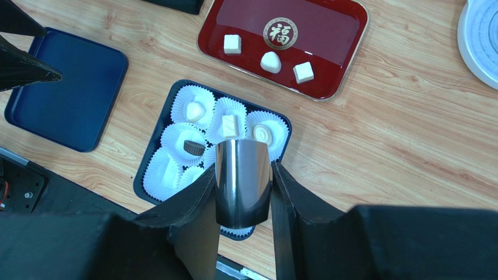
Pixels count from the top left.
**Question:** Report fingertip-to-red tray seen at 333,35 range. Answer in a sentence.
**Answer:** I'd put it at 13.3 inches.

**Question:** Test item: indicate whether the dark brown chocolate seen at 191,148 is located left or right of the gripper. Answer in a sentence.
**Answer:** That's left.

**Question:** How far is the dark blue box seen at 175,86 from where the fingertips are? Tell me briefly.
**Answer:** 10.1 inches.

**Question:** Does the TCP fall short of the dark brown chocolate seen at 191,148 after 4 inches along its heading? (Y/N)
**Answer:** Y

